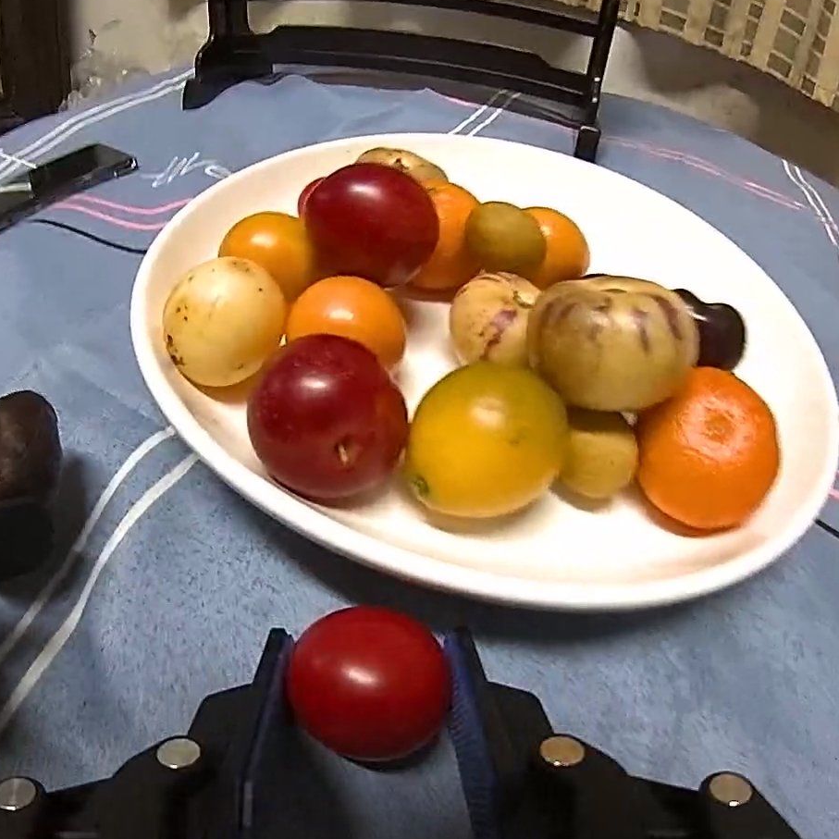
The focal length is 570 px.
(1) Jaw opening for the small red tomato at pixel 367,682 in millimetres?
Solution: 32 millimetres.
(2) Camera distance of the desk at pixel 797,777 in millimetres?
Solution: 107 millimetres.
